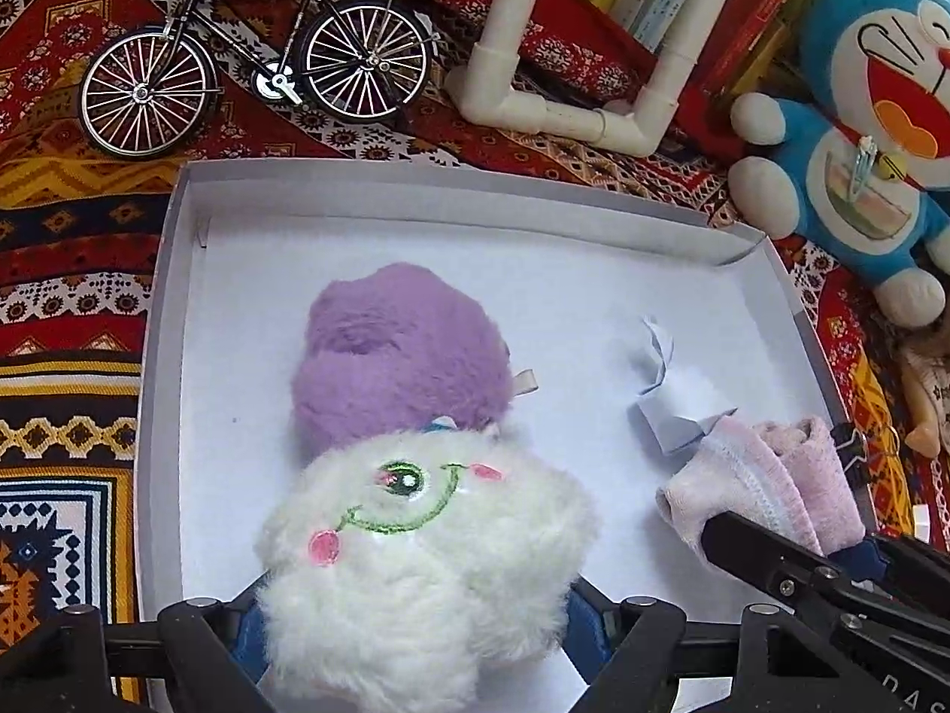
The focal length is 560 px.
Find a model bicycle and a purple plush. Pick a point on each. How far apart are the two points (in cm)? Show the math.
Model bicycle: at (256, 62), depth ~ 21.9 cm
Purple plush: at (399, 348), depth ~ 17.1 cm
Gap across the image ~ 17.1 cm
Depth gap = 21.9 - 17.1 = 4.8 cm
Total distance = sqrt(gap across the image**2 + depth gap**2) = sqrt(17.1**2 + 4.8**2) = 17.8 cm
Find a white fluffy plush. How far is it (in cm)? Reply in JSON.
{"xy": [422, 558], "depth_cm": 12.1}
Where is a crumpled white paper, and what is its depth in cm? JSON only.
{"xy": [670, 393], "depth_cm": 20.2}
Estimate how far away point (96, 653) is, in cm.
7.5
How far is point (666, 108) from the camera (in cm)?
27.0
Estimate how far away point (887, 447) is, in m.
0.274
